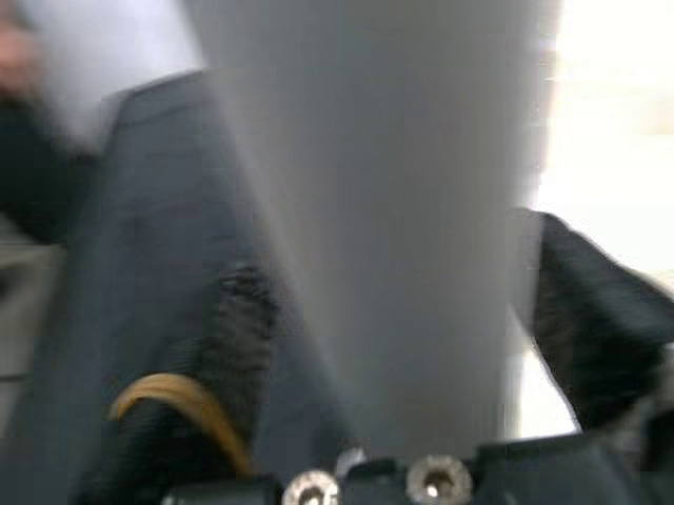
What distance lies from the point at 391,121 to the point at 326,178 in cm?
1.2

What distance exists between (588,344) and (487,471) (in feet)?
0.083

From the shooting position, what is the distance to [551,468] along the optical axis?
0.177 feet

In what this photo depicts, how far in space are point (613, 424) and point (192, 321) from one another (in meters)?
0.068

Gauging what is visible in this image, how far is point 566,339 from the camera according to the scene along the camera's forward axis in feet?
0.224

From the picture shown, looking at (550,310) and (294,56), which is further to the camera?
(550,310)

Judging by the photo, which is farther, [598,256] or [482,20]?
[598,256]

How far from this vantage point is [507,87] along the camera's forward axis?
0.058 meters

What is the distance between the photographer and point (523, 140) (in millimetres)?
62

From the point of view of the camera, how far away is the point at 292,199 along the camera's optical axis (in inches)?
2.56

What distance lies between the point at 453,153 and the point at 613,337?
35mm

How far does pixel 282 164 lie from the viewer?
0.061m

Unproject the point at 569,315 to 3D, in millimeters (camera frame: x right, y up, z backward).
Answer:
(37, -11, -68)

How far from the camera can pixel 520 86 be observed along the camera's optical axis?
0.193ft

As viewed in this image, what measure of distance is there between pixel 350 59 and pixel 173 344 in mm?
50

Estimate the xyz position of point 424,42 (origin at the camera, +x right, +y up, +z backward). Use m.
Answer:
(0.010, 0.024, -0.049)

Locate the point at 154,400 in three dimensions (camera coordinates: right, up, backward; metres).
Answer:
(-0.026, -0.022, -0.060)

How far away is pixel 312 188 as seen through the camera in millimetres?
63

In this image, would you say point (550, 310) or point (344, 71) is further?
point (550, 310)

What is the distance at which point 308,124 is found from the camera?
0.056 metres

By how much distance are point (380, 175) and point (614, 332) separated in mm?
41
